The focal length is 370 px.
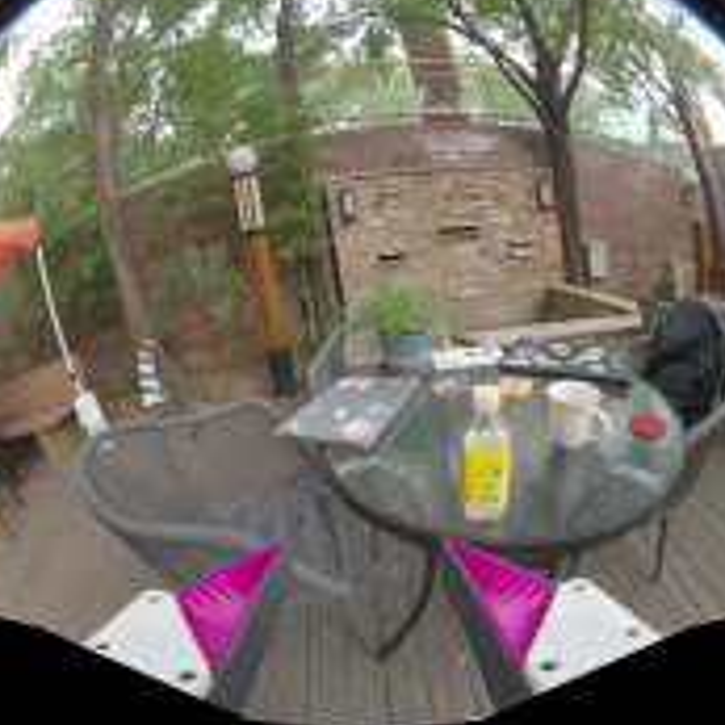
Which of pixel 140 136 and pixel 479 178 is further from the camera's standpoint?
pixel 479 178

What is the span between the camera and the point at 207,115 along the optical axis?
2.38 metres

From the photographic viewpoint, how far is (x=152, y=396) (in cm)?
269.8

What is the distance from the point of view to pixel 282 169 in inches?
108.14

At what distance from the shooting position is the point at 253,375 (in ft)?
11.34

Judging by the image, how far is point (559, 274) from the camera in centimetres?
368.1

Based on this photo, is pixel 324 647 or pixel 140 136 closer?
pixel 324 647

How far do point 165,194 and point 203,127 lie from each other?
695 mm

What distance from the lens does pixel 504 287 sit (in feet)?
12.14

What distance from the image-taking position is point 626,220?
338.2 centimetres

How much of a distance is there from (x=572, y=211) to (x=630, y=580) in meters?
3.71

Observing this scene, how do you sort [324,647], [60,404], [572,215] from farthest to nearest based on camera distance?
[572,215]
[60,404]
[324,647]

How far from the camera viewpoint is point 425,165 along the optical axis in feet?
10.79

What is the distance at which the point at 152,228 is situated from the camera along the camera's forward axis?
109.37 inches

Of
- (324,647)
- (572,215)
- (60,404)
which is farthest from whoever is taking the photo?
(572,215)

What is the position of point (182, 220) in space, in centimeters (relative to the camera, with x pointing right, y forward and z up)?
(-158.2, 278.5, 130.0)

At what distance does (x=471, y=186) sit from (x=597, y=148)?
1.89m

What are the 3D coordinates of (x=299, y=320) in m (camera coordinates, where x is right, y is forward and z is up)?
(-0.628, 3.625, 0.428)

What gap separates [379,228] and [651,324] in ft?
8.59

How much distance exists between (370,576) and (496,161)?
3892mm

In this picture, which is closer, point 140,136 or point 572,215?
point 140,136

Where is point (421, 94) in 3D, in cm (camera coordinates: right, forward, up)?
(59.2, 301.3, 285.2)

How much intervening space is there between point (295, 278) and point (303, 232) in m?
0.57
